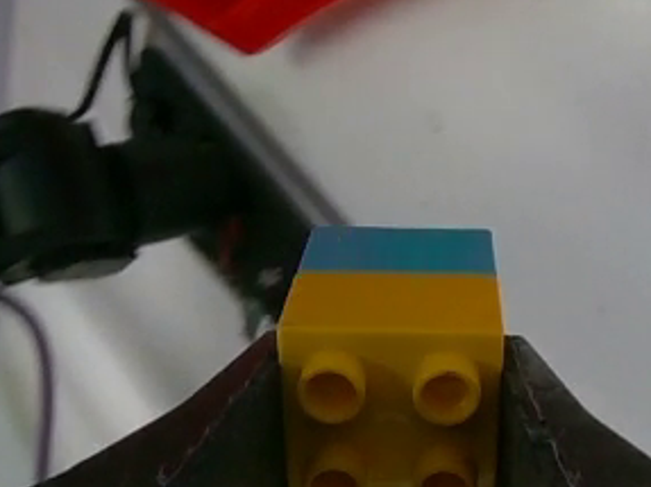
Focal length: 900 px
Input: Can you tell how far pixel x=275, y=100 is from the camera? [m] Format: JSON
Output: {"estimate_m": 0.501}
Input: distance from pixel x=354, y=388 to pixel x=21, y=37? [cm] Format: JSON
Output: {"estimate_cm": 71.0}
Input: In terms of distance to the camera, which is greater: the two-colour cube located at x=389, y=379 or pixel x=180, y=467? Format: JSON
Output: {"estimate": "two-colour cube located at x=389, y=379"}
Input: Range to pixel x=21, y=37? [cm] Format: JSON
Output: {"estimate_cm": 76.4}
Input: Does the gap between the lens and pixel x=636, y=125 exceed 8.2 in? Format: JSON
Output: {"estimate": true}
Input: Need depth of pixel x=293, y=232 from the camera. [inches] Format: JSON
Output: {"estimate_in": 19.4}
